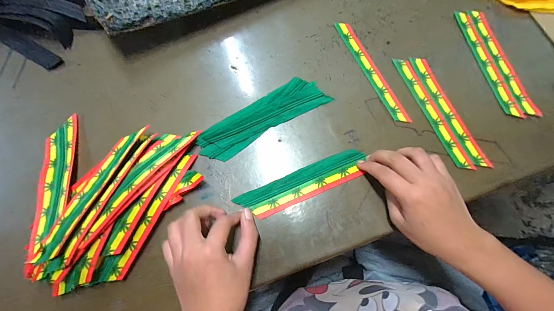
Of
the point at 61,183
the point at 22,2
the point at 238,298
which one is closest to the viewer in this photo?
the point at 238,298

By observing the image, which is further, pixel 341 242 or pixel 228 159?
pixel 228 159

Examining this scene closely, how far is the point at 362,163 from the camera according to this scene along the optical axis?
0.319 metres

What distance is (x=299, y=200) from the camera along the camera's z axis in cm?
31.9

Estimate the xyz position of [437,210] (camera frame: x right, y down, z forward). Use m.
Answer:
(0.161, 0.056, 0.256)

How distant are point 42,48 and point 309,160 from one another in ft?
1.412

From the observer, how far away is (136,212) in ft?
0.985

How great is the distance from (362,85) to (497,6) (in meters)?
0.250

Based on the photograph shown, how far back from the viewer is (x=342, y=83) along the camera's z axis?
0.359 metres

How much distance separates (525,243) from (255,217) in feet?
2.721

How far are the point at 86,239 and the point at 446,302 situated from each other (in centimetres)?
39.1

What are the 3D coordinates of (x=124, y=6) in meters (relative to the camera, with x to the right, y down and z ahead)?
(-0.201, -0.197, 0.337)

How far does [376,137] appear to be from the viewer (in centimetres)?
33.9

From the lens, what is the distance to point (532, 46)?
14.37 inches

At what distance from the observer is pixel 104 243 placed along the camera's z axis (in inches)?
11.30

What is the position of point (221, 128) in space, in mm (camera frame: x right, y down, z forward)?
(-73, -36, 340)

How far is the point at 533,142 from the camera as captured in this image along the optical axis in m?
0.334

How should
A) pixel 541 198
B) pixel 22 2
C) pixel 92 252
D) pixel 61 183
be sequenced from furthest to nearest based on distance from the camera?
1. pixel 541 198
2. pixel 22 2
3. pixel 61 183
4. pixel 92 252

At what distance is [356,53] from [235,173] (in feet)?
0.799

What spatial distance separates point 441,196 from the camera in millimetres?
260

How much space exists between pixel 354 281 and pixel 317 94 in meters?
0.282

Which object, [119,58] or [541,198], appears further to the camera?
[541,198]

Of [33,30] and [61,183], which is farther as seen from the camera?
[33,30]
